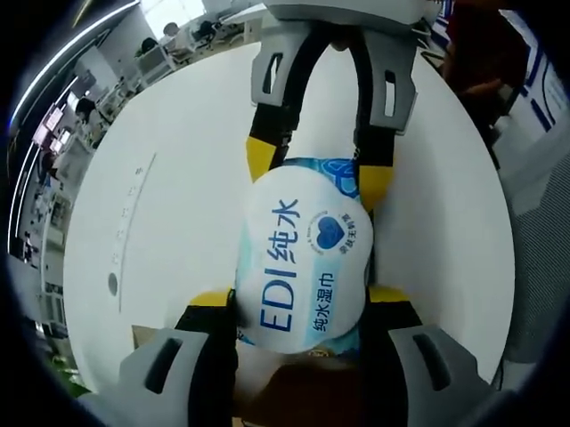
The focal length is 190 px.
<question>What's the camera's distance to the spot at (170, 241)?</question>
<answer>Roughly 19.4cm from the viewpoint.</answer>
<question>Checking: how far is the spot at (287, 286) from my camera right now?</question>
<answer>9.2cm from the camera.</answer>
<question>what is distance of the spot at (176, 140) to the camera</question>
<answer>I'd say 26.6cm.</answer>
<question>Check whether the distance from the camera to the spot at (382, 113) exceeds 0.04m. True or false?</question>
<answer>true</answer>
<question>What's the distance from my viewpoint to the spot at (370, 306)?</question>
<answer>Close to 7.6cm.</answer>
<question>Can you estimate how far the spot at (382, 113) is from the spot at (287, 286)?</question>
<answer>Roughly 10.5cm.</answer>
